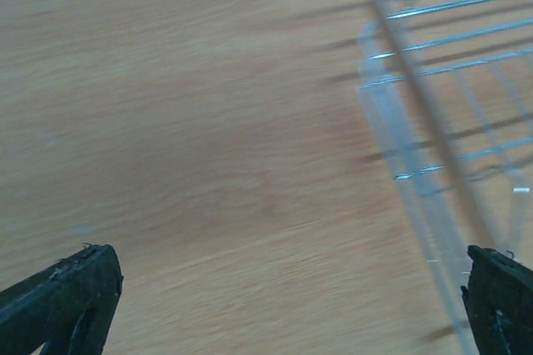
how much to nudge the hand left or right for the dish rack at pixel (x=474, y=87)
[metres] 0.137 to the right
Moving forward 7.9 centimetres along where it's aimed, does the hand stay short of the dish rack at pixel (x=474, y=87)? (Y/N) Y.
